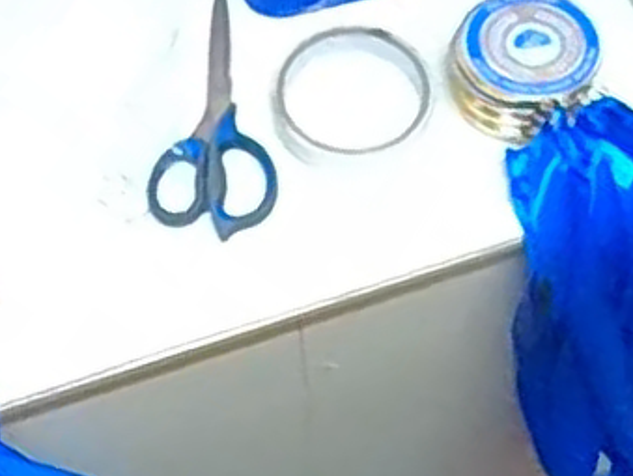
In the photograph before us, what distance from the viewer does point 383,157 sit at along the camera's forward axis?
0.628m

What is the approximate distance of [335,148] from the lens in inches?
24.86

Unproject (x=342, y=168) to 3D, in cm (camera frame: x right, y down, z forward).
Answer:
(1.4, -3.7, 62.7)

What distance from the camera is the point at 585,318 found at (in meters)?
0.660

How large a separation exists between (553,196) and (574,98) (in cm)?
5.3

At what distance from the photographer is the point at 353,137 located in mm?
634

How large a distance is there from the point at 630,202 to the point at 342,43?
0.181 metres

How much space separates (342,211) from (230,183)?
0.063m

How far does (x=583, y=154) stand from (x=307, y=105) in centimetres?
15.3

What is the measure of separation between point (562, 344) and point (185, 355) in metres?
0.222

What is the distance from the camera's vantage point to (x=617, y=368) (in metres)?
0.707

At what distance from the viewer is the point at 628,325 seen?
0.676 meters

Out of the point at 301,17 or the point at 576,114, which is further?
the point at 301,17

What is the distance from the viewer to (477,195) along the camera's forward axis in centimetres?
62.1

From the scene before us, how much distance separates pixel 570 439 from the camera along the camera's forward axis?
29.89 inches

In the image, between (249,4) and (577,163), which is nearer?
(577,163)

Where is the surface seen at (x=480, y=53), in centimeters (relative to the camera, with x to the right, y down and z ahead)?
(8.9, -10.0, 62.1)

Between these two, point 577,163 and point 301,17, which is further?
point 301,17

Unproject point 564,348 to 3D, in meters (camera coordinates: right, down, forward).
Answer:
(0.145, 0.064, 0.679)

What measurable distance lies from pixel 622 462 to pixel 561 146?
1.034 feet

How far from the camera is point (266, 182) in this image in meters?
0.626
